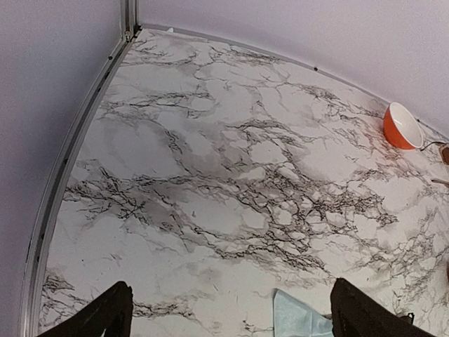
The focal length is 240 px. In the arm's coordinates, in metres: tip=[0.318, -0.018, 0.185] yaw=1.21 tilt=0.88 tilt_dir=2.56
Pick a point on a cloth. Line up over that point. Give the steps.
Cloth: pixel (297, 319)
Going straight down, the gripper lands at: (191, 282)
Error right in the image ~ 0.134 m
Error up in the image ~ -0.057 m
Image right, in the arm's axes = (cos(yaw), sin(yaw)) = (cos(1.21), sin(1.21)) = (0.353, 0.936)
Image up, in the arm's axes = (-sin(yaw), cos(yaw)) = (-0.936, 0.353)
Move = error right * image right + error up * image up = 0.134 * (0.353, 0.936) + (-0.057) * (-0.936, 0.353) = (0.101, 0.105) m
New position = tip + move = (0.318, -0.018) + (0.101, 0.105) = (0.419, 0.087) m
Length of the move = sqrt(0.101**2 + 0.105**2) = 0.146 m
Lined up already (within 0.02 m)? 0.146 >= 0.02, so no
